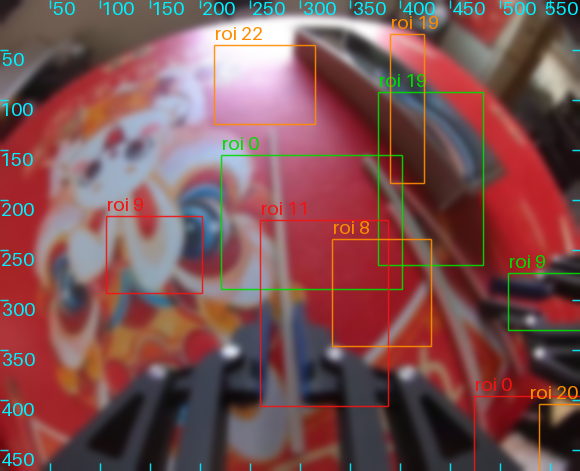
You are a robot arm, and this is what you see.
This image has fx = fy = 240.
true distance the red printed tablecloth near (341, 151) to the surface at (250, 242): 10 centimetres
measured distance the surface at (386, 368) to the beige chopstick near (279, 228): 11 centimetres
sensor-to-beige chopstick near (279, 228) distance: 15 centimetres
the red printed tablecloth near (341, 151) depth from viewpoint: 18 centimetres
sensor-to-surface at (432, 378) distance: 12 centimetres
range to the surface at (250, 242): 14 centimetres
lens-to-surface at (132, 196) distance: 15 centimetres
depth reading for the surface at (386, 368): 12 centimetres
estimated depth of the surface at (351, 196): 16 centimetres
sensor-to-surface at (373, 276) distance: 14 centimetres
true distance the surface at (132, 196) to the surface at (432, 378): 25 centimetres
